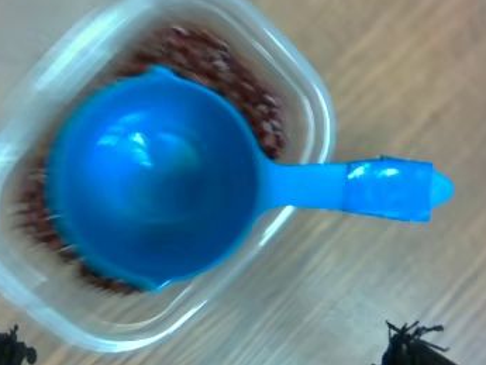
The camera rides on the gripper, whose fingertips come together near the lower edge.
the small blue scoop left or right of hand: Left.
